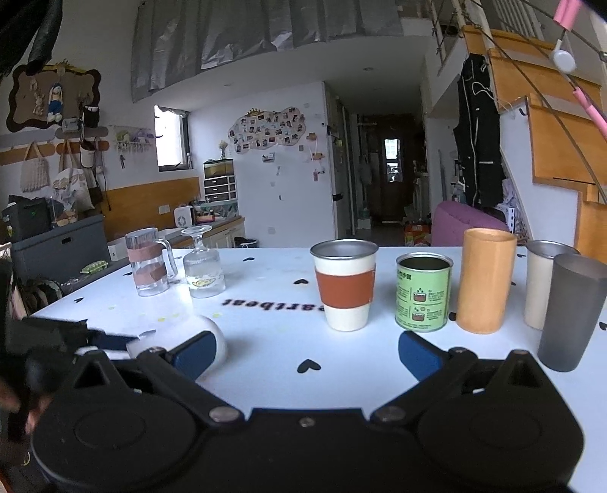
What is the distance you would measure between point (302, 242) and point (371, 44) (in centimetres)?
207.4

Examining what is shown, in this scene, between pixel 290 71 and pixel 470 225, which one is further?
pixel 290 71

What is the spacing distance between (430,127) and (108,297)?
2.745 meters

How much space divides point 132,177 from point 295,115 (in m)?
1.714

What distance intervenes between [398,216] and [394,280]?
4.113 m

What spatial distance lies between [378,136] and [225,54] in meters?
2.998

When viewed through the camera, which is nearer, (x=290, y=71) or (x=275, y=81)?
(x=290, y=71)

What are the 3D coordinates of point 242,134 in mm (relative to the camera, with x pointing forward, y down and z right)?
(2818, -1416, -742)

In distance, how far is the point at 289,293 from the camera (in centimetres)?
46.7

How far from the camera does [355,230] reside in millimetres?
3951

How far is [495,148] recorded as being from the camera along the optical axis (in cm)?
78.2

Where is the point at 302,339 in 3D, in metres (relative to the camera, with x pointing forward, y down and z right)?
(0.331, 0.091, -0.010)

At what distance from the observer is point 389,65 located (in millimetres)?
1974

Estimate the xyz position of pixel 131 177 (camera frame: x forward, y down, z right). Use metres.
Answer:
(2.133, -0.791, -1.639)

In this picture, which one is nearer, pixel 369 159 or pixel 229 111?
pixel 229 111

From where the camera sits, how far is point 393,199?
4.273 meters

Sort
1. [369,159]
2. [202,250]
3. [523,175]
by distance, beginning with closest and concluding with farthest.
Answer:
[202,250]
[523,175]
[369,159]

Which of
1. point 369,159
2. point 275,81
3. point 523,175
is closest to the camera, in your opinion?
point 523,175

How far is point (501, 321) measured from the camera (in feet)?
0.936

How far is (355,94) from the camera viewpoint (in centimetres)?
295.4

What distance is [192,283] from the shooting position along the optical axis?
462 millimetres

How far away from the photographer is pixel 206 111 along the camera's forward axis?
2.826 m

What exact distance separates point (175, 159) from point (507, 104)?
3.152 metres
